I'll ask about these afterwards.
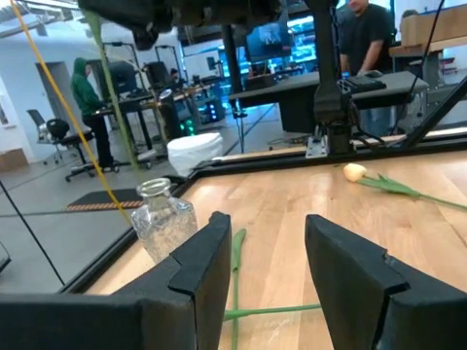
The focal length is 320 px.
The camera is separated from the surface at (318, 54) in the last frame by 66 centimeters.
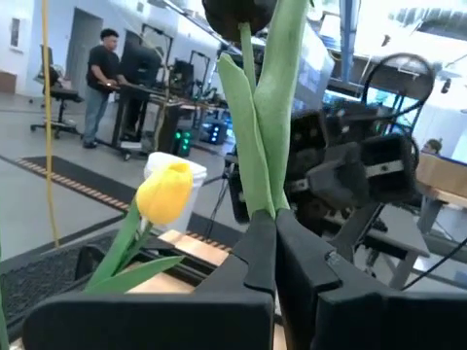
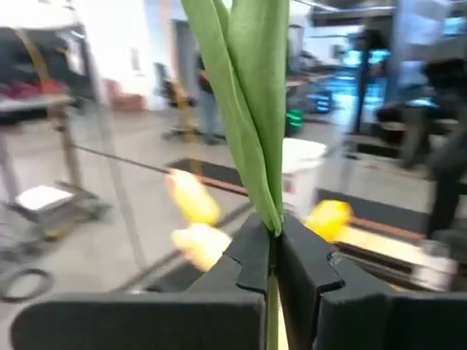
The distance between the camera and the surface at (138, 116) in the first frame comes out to 473 centimeters.
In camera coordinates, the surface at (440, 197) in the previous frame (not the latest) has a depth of 197 centimeters.
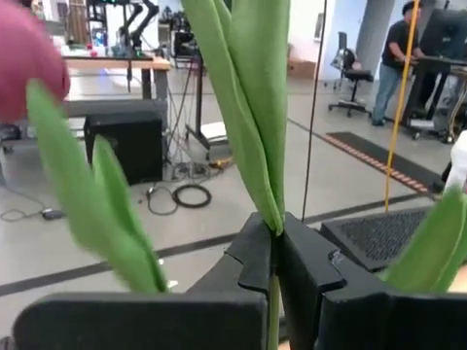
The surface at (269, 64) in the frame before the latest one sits 8 centimeters from the camera.
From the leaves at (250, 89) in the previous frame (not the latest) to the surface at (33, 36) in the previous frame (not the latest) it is 276 centimeters.
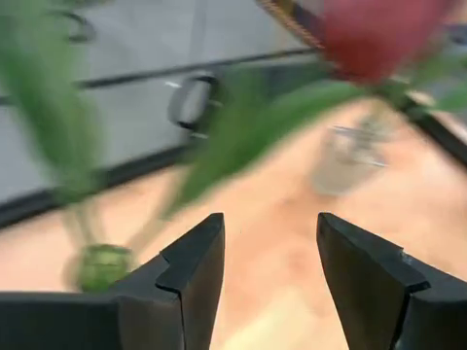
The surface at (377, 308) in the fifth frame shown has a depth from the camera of 7 centimeters.
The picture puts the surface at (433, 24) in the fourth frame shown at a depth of 348 centimeters.
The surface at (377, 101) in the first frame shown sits 119 centimeters from the camera.
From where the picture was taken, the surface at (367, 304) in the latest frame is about 7 centimeters away.
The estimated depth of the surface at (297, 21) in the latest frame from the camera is 296 centimeters.
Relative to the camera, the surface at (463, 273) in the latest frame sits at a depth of 46 centimeters.
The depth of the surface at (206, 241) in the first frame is 8 centimeters.
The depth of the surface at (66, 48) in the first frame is 508 centimeters.
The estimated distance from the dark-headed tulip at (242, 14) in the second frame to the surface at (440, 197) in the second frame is 226 centimeters.
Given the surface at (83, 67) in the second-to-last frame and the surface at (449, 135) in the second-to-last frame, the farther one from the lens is the surface at (449, 135) in the second-to-last frame.
